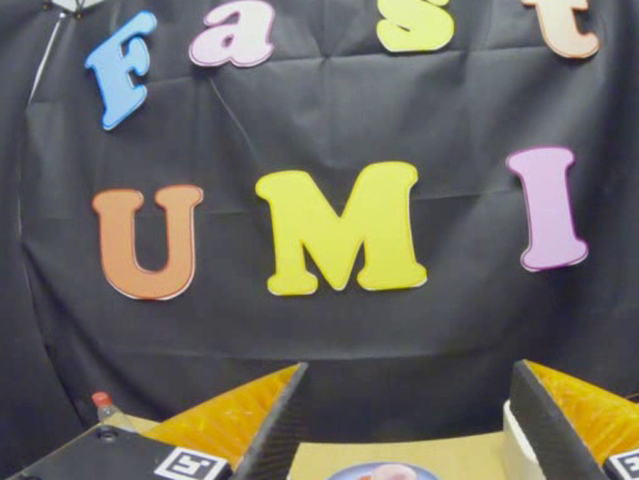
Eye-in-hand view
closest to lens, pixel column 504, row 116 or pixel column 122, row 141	Pixel column 504, row 116
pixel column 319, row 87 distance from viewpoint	842 millimetres
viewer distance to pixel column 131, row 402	934 millimetres
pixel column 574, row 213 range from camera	754 millimetres
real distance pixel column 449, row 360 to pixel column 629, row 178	651 millimetres
